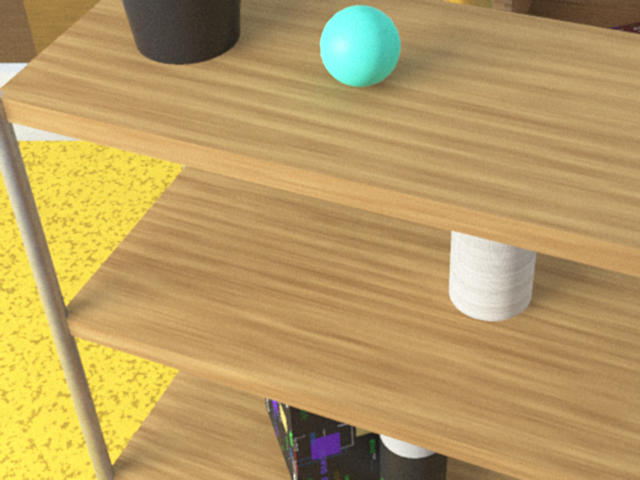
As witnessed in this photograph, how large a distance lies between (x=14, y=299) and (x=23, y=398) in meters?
0.146

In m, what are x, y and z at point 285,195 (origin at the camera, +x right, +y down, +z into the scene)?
(-0.024, -0.031, 0.740)

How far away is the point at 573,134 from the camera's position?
506mm

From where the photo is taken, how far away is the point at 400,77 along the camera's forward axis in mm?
549

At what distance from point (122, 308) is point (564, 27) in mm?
310

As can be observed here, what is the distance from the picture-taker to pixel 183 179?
759 millimetres

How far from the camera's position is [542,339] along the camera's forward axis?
2.062ft

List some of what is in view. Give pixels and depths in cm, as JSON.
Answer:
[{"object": "ball", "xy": [360, 46], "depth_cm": 51.6}]

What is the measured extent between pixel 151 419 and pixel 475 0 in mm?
477

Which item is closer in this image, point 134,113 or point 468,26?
point 134,113

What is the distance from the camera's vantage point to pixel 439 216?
47.9 centimetres

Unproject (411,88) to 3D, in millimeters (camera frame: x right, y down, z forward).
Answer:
(46, -76, 541)

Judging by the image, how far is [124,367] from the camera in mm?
1086

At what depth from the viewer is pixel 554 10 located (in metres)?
2.175

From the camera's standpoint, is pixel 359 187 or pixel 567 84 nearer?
pixel 359 187

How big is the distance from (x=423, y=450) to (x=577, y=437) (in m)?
0.124

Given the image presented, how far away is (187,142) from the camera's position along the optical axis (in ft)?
1.695

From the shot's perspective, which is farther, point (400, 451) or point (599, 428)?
point (400, 451)
